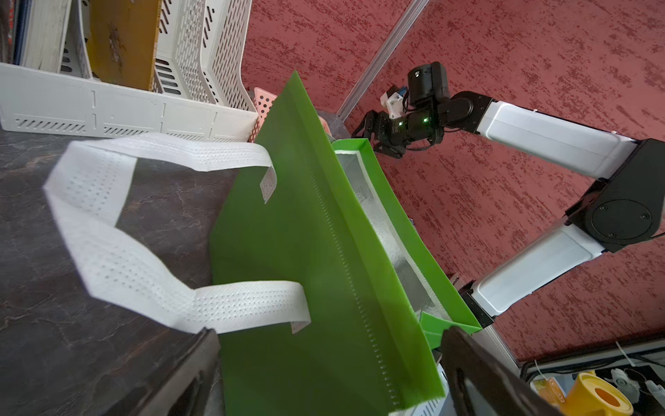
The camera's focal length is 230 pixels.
The green fabric near (356, 364): how far in front of the fingers, along the direction the hand points?

Roughly 0.5 inches

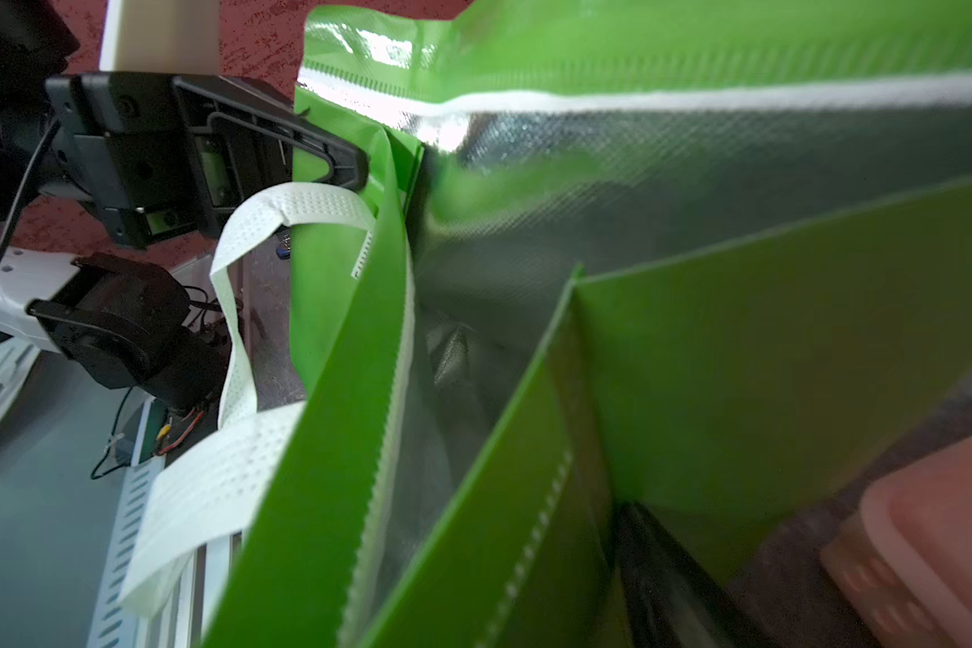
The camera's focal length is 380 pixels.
The white strap near (287, 204): how far in front of the fingers, along the direction the hand points?

Roughly 2.8 inches

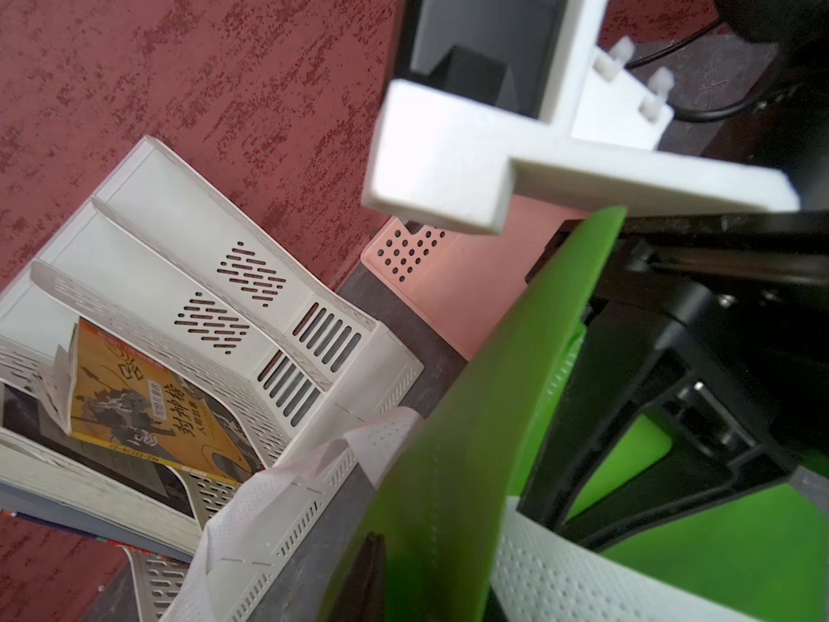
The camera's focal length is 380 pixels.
The white file holder near (301, 363): how far in front of the fingers, along the direction the hand points?

Roughly 14.4 inches

